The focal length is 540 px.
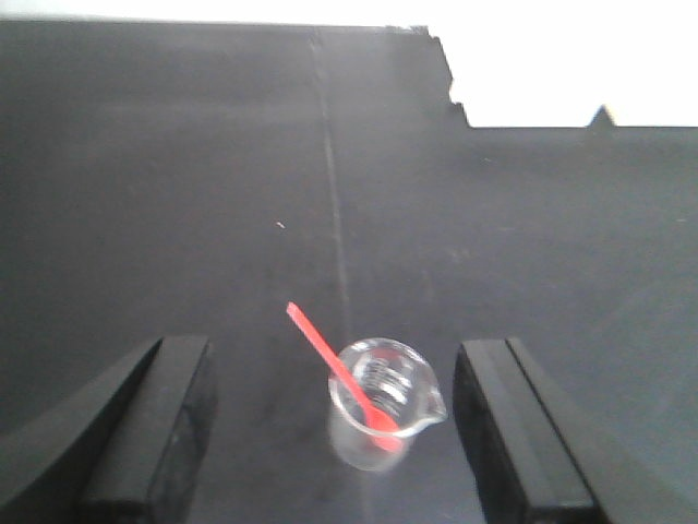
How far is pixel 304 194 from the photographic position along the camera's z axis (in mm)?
498

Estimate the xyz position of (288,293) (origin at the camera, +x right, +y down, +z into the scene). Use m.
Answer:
(-0.038, 0.044, 0.428)

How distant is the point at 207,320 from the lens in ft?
1.333

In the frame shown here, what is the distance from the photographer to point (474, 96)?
545 mm

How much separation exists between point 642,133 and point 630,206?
12.3cm

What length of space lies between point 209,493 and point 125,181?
0.288m

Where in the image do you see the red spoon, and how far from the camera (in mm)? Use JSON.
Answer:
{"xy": [324, 350], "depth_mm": 298}

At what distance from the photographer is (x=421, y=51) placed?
667 mm

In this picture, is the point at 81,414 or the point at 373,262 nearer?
the point at 81,414

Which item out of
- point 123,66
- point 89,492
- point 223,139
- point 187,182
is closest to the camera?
point 89,492

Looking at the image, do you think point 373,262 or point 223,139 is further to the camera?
point 223,139

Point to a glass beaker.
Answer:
(377, 426)

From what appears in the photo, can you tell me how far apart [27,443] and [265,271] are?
0.364m

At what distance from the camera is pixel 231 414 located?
362 millimetres

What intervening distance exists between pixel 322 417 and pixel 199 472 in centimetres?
8.4

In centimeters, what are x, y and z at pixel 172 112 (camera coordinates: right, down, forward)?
(-16.9, -12.9, 56.0)

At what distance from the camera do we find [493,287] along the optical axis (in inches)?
17.50

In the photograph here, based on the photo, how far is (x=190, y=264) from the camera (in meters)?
0.438

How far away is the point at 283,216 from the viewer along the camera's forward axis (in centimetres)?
47.9
